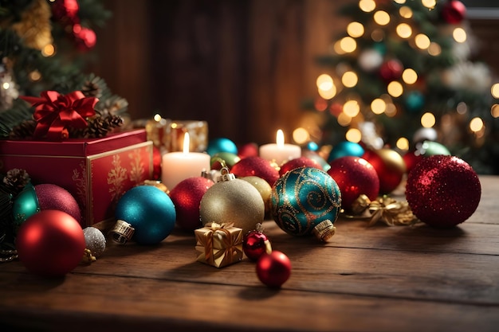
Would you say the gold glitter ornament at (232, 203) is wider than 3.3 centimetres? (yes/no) Yes.
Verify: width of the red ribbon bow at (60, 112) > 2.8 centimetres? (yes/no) Yes.
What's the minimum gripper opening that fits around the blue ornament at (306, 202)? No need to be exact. 7 centimetres.
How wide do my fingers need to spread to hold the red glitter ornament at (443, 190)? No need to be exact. 7 centimetres.
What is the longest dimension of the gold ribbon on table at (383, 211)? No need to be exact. 7 centimetres.
